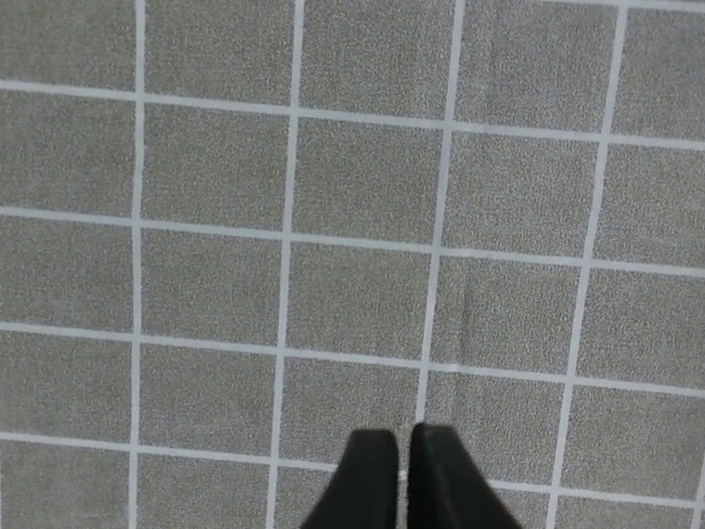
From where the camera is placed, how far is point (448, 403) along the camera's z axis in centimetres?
28.0

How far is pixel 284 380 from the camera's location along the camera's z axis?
0.28 meters

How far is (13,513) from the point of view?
0.975 feet

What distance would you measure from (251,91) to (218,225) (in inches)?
1.72

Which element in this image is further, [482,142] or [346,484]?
[482,142]

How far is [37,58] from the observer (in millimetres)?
263

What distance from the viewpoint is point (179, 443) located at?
11.34 inches

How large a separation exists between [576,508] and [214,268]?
0.15 m

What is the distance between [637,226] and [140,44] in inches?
6.50

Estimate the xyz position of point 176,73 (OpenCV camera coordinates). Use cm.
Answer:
(-5.4, -5.9, 26.1)

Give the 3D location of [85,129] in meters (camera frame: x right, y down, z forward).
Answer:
(-0.084, -0.042, 0.266)

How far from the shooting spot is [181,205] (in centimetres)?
27.0

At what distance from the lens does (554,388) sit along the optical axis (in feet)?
0.91

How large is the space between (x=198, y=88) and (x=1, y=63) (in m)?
0.06

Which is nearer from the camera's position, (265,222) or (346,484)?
(346,484)

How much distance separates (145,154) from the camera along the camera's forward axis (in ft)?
0.88

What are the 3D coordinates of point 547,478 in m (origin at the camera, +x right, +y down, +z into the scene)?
(0.066, 0.073, 0.284)

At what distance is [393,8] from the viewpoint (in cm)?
25.4

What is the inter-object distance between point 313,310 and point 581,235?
9.0 cm

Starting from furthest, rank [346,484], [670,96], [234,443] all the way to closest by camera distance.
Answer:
[234,443], [670,96], [346,484]

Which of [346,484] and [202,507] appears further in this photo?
[202,507]

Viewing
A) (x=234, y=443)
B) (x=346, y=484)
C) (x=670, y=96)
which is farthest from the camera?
(x=234, y=443)

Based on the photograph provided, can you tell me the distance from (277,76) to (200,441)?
125mm
